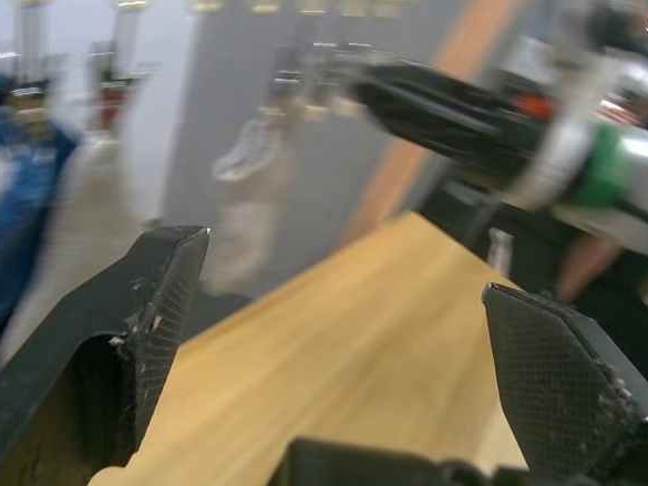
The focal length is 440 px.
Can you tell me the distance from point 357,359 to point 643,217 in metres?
0.271

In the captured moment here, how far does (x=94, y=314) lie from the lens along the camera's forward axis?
0.204 feet

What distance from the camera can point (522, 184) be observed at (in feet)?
0.665

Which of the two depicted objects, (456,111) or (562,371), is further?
(456,111)

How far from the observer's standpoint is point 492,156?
0.194m

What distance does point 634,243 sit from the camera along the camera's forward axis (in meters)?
0.225

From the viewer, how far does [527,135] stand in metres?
0.190

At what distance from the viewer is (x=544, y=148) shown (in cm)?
19.3

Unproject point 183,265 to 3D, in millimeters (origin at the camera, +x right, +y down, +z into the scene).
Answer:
(-26, 4, 80)

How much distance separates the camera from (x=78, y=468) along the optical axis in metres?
0.061

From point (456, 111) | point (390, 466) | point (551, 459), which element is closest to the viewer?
point (390, 466)

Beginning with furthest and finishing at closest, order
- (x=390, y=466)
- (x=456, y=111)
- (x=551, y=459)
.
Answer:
(x=456, y=111)
(x=551, y=459)
(x=390, y=466)

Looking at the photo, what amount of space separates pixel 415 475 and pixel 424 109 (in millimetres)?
163

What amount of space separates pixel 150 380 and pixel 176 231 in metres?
0.031

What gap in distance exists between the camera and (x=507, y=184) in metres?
0.205

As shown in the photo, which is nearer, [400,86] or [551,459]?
[551,459]

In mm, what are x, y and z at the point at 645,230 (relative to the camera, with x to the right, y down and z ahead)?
(159, -6, 215)

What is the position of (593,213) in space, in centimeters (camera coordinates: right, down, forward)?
(13.2, -1.5, 21.4)

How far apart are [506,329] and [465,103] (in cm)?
11.9

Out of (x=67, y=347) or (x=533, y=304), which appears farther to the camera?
(x=533, y=304)

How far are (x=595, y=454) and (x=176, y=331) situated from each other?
71 millimetres

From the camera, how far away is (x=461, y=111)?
184mm

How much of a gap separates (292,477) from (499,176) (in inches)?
7.32
